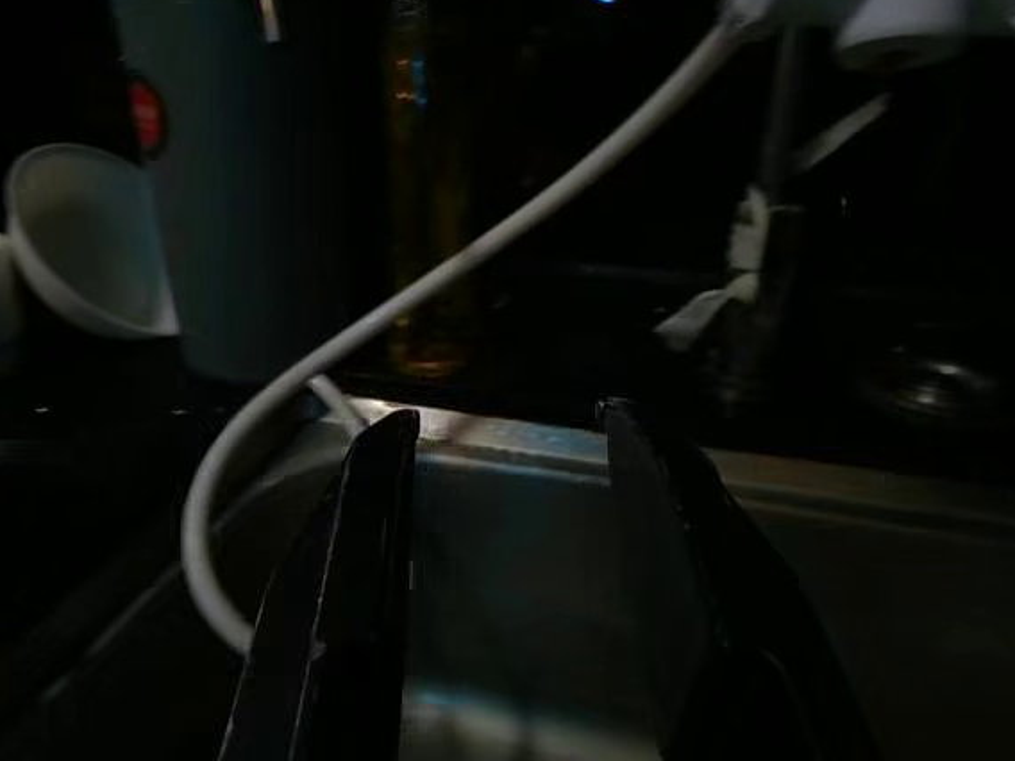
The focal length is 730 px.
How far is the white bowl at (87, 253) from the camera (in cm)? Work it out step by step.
Actual size ≈ 13.1 cm
Opposite edges: (63, 143), (105, 335)
Size in the image = √((105 − 63)² + (335 − 143)²) = 197 px
Depth = focal length × actual size ÷ size in the image = 730 × 13.1 ÷ 197 = 48.5 cm
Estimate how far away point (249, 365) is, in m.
0.432
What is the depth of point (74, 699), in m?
0.276
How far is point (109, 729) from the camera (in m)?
0.293
